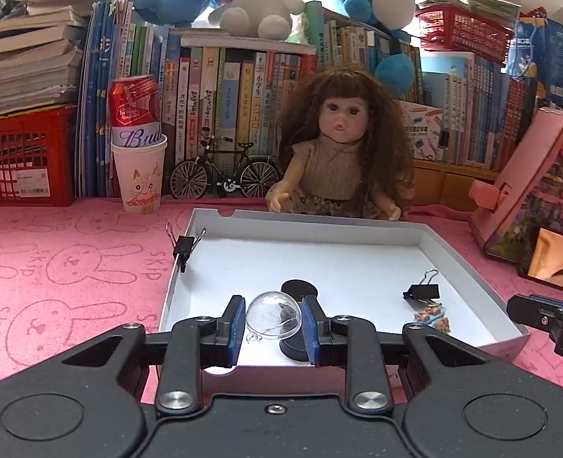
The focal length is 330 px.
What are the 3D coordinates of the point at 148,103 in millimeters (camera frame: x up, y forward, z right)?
(153, 361, -162)

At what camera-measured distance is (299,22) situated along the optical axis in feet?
1.64

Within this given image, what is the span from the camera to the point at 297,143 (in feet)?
1.49

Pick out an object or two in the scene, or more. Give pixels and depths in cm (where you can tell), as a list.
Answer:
- red crate (3,157): 36.4 cm
- doll (345,153): 43.3 cm
- model bicycle (225,173): 50.7 cm
- paper cup (138,153): 37.8 cm
- white cardboard tray (447,251): 36.7 cm
- playing phone (560,262)

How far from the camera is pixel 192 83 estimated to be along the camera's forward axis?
45.4 cm

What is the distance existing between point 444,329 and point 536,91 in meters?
0.66

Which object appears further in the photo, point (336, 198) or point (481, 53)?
point (481, 53)

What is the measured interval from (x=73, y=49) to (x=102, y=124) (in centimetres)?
12.2

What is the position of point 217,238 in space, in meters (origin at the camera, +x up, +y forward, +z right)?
(-0.011, 0.381, -0.075)

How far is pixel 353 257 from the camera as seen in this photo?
1.260ft

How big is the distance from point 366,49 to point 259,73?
203 millimetres

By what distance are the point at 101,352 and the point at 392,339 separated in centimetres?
8.9

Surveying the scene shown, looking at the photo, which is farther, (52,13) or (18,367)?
(52,13)

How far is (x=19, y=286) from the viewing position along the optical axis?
24.3cm

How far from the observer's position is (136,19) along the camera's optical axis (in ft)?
1.27

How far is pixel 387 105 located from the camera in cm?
39.4

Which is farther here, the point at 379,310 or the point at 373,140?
the point at 373,140

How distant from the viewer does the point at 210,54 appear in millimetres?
437
